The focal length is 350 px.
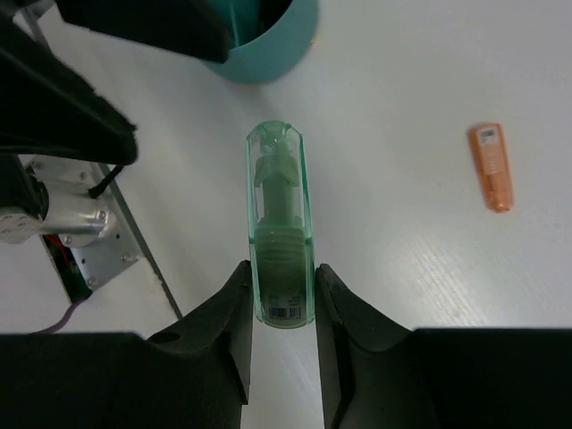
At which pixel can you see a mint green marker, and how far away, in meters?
(281, 228), 0.131 meters

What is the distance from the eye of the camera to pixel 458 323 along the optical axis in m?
0.338

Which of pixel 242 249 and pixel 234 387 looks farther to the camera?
pixel 242 249

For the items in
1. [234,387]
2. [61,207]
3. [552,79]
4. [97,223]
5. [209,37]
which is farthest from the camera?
[97,223]

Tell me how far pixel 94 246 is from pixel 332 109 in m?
0.331

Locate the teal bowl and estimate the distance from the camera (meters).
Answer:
(273,45), 0.319 meters

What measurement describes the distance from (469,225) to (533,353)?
341mm

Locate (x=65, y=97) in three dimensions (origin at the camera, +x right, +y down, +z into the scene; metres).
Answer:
(-0.056, -0.030, 0.085)

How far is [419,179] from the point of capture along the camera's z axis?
0.353 m

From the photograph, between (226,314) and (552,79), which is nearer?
(226,314)

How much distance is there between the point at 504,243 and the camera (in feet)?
1.086

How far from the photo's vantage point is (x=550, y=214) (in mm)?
322

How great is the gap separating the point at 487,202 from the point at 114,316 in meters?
0.440

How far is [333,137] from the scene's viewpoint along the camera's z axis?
377 millimetres

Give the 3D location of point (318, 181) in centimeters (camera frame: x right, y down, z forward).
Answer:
(2.8, -4.0, 37.9)

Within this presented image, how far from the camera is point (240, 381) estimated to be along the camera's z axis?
8.6 centimetres

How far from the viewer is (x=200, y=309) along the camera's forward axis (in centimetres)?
9.4

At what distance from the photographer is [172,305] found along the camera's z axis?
417 millimetres

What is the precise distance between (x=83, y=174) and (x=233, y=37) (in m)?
0.262
